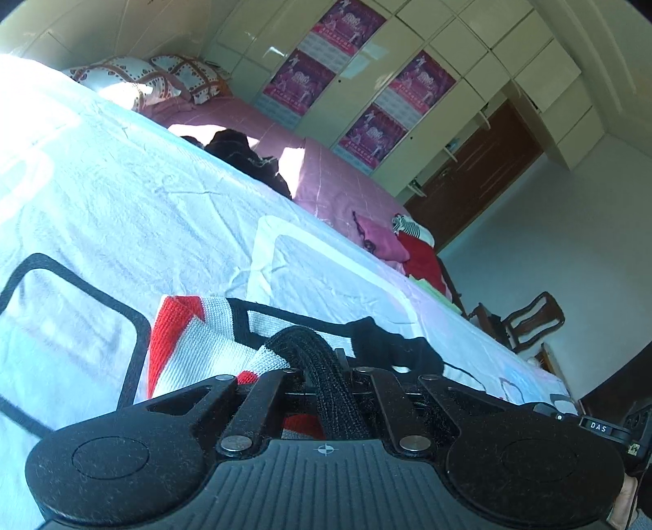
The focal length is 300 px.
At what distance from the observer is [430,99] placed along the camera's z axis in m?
2.04

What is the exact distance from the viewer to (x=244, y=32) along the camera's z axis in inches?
64.51

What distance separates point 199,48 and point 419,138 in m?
1.85

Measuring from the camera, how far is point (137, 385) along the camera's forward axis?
14.4cm

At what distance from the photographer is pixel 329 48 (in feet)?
5.83

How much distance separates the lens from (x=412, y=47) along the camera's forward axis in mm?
1751

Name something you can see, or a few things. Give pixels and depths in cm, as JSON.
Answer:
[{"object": "pale patterned sheet", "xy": [122, 212], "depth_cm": 20.7}, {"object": "small knitted sweater", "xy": [196, 343], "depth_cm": 16.9}, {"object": "wooden chair", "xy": [526, 322], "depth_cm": 227.6}]

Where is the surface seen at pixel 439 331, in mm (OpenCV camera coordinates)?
(170, 72, 438)

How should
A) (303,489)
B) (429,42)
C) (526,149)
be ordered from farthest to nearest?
(526,149) → (429,42) → (303,489)

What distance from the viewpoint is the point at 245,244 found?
0.924 feet

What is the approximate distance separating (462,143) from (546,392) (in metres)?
2.72

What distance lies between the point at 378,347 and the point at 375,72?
91.88 inches

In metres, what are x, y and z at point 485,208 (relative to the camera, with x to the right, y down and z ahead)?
(1.869, -0.877, 3.195)

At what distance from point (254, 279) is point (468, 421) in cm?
22.4

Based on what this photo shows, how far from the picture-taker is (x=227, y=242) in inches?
10.57

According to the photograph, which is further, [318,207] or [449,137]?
[449,137]

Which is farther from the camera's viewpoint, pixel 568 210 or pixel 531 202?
pixel 531 202

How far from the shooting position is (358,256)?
418mm
